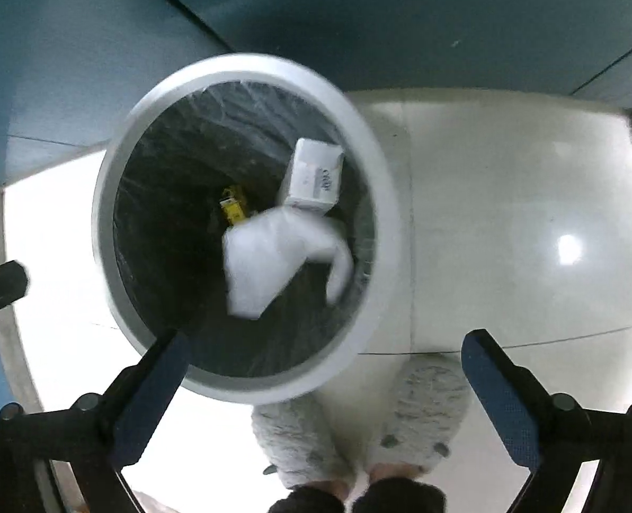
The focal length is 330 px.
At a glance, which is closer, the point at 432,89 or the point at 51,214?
the point at 432,89

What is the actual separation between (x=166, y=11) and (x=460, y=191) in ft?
1.183

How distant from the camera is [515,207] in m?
0.352

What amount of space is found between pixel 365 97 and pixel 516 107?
201 millimetres

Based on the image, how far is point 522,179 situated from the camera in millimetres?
345

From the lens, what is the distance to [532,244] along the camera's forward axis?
35.4 cm

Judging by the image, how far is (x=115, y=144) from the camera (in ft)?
0.684

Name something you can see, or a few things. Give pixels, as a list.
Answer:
- round white trash bin (380, 176)
- white tissue (274, 260)
- white box (317, 178)

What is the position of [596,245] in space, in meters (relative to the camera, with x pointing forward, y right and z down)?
(0.331, 0.389, -0.007)

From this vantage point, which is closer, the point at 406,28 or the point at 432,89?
the point at 406,28

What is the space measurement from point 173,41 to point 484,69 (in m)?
0.296

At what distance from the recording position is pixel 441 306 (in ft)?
1.285

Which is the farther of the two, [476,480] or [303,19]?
[476,480]

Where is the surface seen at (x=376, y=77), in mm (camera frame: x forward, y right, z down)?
(305, 63, -189)

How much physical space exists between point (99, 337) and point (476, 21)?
2.442ft

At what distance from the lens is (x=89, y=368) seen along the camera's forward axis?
56.2 centimetres

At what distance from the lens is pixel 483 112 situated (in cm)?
34.2

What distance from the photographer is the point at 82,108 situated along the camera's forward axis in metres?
0.293
